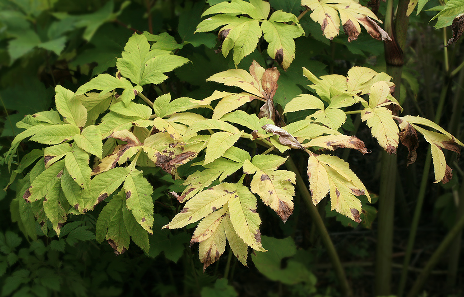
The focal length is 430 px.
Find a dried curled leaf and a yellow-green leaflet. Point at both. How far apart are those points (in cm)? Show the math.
Dried curled leaf: pixel (283, 136), depth ≈ 55.6 cm
Yellow-green leaflet: pixel (139, 199), depth ≈ 54.4 cm
Gap across the image ≈ 20.0 cm
Depth gap = 55.6 - 54.4 = 1.2 cm
Straight-line distance = √(gap across the image² + depth gap²) = √(20.0² + 1.2²) = 20.0 cm
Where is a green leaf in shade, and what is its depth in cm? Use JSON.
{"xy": [113, 225], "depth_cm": 56.4}
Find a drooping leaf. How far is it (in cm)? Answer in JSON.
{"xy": [202, 205], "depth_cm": 52.3}
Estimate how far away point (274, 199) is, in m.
0.51
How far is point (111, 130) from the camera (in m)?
0.59
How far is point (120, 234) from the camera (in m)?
0.56
